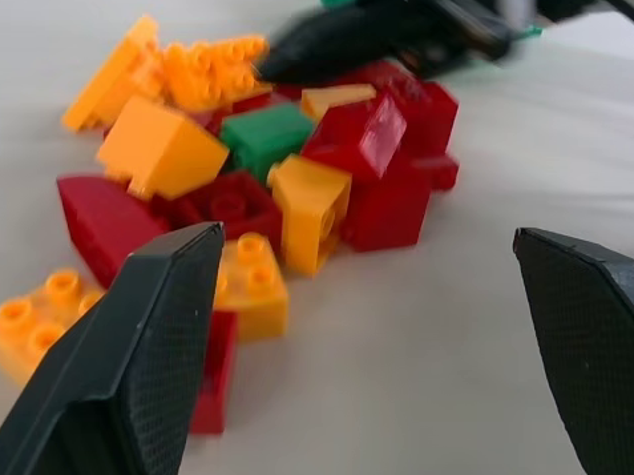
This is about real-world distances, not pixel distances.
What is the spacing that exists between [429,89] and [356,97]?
44 millimetres

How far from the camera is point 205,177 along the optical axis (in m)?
0.196

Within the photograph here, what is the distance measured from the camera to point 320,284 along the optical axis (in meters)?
0.199

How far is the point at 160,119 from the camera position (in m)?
0.186

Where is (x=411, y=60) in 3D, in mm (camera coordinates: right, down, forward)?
(42, -79, 230)

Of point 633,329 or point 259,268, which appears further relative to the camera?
point 259,268

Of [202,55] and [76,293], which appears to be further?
[202,55]

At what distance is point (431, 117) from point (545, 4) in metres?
0.071

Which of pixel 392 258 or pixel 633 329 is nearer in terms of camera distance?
pixel 633 329

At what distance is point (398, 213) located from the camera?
0.204 metres

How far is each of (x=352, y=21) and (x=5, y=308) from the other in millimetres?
166

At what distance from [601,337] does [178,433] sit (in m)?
0.061

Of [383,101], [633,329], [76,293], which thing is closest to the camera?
[633,329]

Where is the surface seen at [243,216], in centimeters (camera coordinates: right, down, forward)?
(-2.6, -0.8, 19.2)

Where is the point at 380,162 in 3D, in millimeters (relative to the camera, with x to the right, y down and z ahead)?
(24, -28, 193)

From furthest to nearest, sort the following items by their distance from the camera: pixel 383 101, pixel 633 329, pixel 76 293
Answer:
pixel 383 101 → pixel 76 293 → pixel 633 329

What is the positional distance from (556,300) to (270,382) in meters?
0.100

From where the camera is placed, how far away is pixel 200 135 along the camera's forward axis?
0.188 metres

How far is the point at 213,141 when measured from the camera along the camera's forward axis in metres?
0.193

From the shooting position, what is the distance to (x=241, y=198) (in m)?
0.195

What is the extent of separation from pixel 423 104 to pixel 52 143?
7.00 inches

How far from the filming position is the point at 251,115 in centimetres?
22.0

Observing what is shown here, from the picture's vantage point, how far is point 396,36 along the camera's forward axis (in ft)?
0.718
